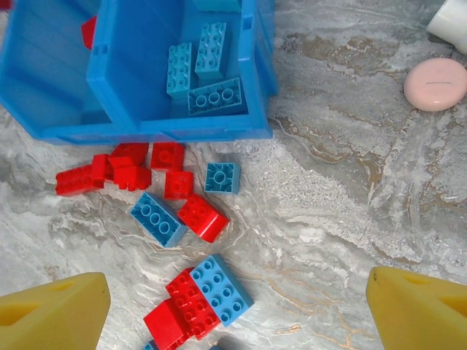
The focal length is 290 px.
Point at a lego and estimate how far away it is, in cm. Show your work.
Pixel: (222, 175)
Edge pixels: (205, 177), (239, 178)
Size in the image = √((239 − 205)² + (178 − 177)²) = 34 px
Real size ≈ 3.6 cm
Distance = focal length × real size ÷ size in the image = 290 × 3.6 ÷ 34 = 30.7 cm
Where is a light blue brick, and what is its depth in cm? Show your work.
Pixel: (180, 76)
Edge pixels: (180, 44), (180, 98)
Size in the image = 98 − 44 = 54 px
Real size ≈ 6.7 cm
Distance = focal length × real size ÷ size in the image = 290 × 6.7 ÷ 54 = 36.0 cm
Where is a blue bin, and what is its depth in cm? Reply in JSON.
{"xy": [49, 71], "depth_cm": 36.7}
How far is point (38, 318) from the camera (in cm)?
6.3
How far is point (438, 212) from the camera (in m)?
0.25
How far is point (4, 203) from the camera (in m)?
0.44
